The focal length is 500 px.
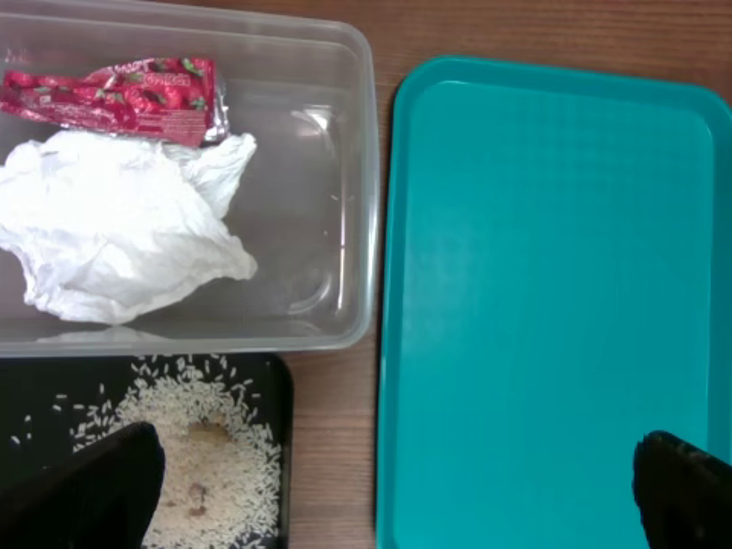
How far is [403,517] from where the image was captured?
1.242 feet

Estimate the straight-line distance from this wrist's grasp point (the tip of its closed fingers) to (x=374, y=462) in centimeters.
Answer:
30.5

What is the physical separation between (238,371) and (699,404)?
0.39m

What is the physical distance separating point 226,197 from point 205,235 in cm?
3.3

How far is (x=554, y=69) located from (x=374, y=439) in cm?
32.8

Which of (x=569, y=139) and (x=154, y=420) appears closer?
(x=154, y=420)

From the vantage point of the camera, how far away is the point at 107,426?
360 mm

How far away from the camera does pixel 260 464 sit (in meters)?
0.37

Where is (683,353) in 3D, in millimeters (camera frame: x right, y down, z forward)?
(274, 68, 406)

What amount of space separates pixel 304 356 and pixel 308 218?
104 mm

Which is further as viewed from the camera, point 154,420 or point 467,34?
point 467,34

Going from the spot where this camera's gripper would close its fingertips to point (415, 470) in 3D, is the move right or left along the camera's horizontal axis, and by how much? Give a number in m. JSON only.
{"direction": "right", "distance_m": 0.033}

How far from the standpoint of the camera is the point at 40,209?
334 mm

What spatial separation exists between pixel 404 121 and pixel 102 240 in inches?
9.09

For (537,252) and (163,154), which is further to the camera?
(537,252)

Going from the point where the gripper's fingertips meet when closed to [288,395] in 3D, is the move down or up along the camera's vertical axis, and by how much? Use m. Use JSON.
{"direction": "down", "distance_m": 0.056}

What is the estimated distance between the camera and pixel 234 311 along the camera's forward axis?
1.225 ft

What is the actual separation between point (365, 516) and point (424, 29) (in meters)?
0.39

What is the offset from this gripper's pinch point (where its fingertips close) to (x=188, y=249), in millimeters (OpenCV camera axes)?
(-126, -51, 250)

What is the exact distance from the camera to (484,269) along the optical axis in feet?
1.28

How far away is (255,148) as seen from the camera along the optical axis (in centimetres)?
35.3

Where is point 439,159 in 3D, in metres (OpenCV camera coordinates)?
(0.059, -0.092, 0.391)

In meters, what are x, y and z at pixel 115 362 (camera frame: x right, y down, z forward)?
(-0.177, 0.062, 0.362)

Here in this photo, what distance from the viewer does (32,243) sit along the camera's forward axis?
336 mm

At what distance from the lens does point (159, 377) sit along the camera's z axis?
14.34 inches
